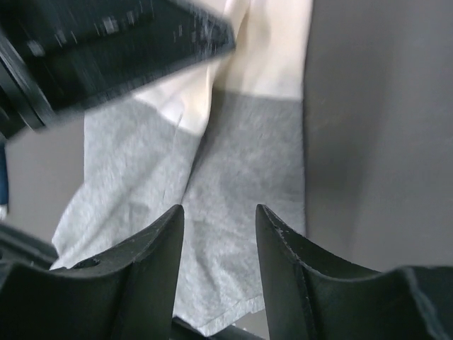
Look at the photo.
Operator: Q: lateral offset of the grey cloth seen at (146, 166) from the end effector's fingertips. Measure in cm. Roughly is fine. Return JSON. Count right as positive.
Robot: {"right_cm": -6}
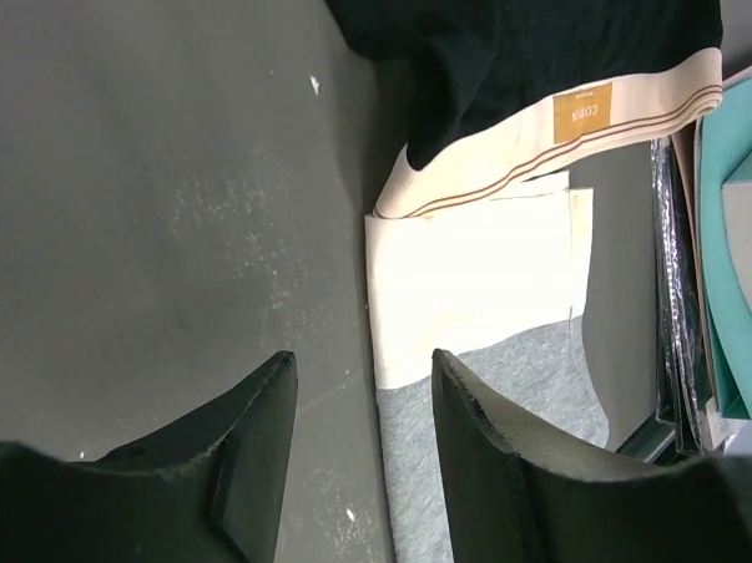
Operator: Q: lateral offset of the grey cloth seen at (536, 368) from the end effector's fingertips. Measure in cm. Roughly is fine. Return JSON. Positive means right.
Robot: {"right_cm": 10}
